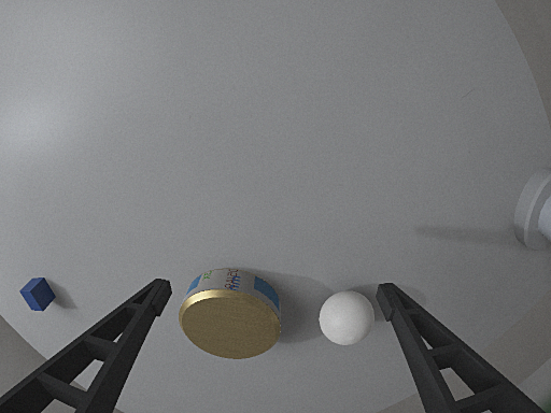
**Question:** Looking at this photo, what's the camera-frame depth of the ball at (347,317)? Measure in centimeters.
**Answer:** 18.5 cm

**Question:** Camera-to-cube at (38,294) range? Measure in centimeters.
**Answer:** 21.3 cm

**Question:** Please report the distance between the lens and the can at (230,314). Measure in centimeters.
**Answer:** 18.8 cm

